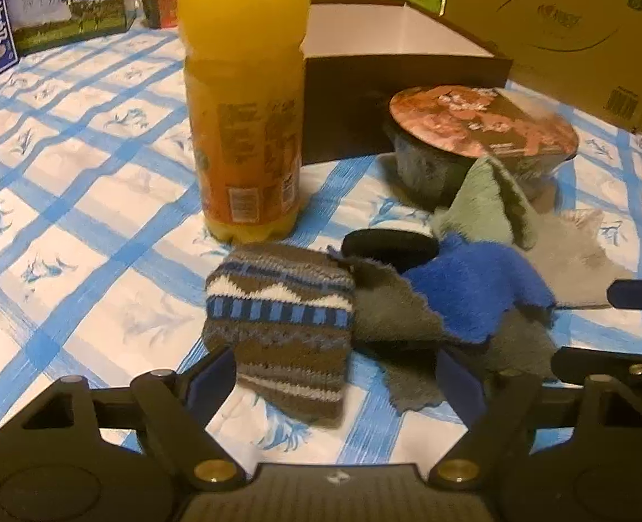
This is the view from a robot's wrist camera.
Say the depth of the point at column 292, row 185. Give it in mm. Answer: 322 millimetres
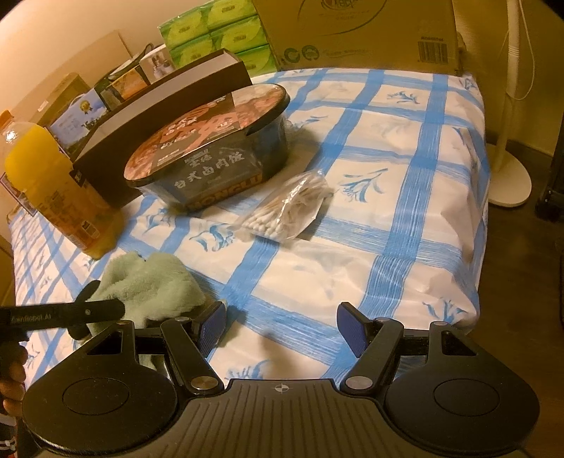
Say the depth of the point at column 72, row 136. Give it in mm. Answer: 722 millimetres
